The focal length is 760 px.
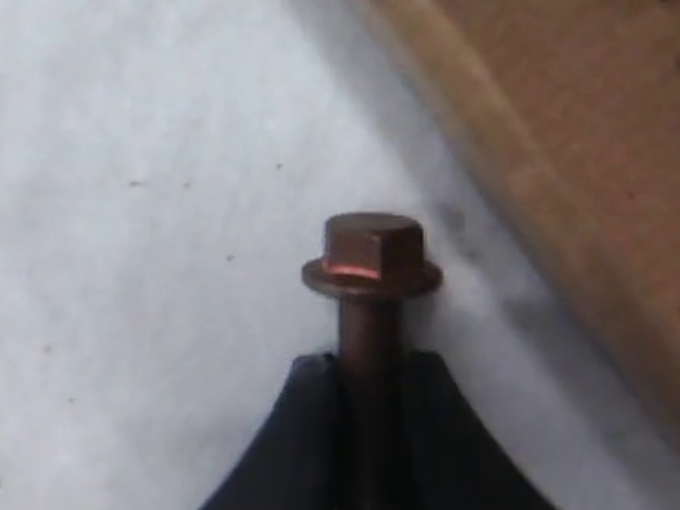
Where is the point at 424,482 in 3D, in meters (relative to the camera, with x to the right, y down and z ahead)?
(0.008, 0.023, 0.078)

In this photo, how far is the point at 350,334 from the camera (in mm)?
106

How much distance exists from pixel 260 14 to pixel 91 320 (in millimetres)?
54

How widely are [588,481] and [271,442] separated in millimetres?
61

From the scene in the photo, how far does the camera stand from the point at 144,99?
4.40 inches

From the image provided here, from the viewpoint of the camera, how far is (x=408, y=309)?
0.384ft

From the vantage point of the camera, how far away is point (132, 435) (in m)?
0.124

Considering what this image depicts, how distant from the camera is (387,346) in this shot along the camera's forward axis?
104mm

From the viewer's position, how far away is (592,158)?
0.108 metres

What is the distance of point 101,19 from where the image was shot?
0.109 meters

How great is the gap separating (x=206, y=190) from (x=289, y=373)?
0.098ft

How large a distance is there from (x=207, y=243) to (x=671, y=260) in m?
0.069

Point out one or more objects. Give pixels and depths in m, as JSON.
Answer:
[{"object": "copper bolt", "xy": [371, 258], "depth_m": 0.099}]

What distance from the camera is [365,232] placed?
3.87 inches

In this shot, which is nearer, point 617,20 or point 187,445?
point 617,20

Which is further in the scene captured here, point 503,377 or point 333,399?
point 503,377

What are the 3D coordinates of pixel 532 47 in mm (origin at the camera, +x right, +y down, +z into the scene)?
(28, -30, 105)
